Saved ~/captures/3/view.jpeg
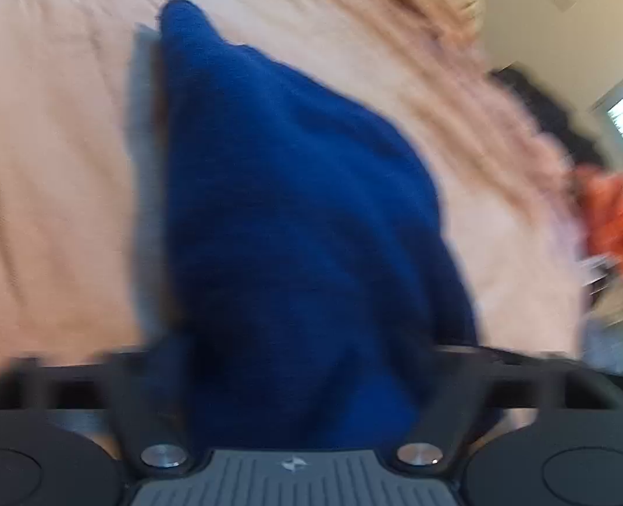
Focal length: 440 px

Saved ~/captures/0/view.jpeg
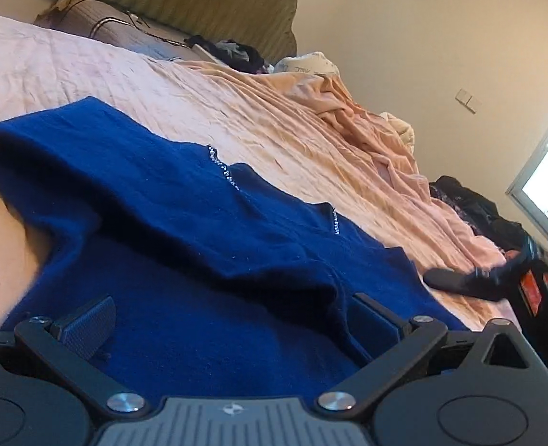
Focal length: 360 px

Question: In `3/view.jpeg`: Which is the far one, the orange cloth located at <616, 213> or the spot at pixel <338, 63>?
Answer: The orange cloth located at <616, 213> is more distant.

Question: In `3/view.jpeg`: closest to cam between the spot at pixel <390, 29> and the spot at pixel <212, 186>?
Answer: The spot at pixel <212, 186>, by the look of it.

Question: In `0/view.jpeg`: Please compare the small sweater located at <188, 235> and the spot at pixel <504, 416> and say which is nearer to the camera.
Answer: The closer one is the spot at pixel <504, 416>.

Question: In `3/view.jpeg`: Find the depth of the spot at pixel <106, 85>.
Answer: Looks like 187 millimeters.

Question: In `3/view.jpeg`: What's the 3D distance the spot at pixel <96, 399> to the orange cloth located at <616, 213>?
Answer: It comes to 1165 millimeters.

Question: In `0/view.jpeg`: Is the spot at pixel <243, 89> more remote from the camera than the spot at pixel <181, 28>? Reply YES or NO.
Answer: NO

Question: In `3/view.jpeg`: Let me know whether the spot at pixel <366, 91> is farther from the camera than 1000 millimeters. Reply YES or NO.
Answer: NO

